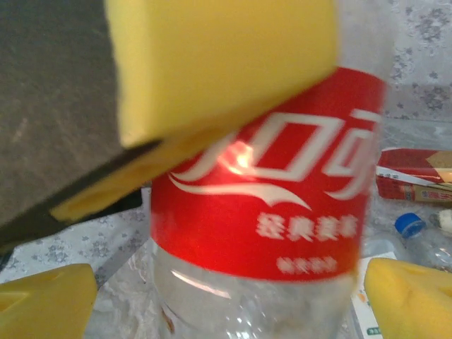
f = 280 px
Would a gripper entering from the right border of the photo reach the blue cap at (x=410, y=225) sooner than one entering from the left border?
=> Yes
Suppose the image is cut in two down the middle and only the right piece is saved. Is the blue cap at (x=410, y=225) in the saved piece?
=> Yes
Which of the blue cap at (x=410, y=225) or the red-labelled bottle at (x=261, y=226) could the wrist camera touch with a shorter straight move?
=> The red-labelled bottle
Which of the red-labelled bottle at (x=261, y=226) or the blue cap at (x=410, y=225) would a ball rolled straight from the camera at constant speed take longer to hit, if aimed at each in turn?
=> The blue cap
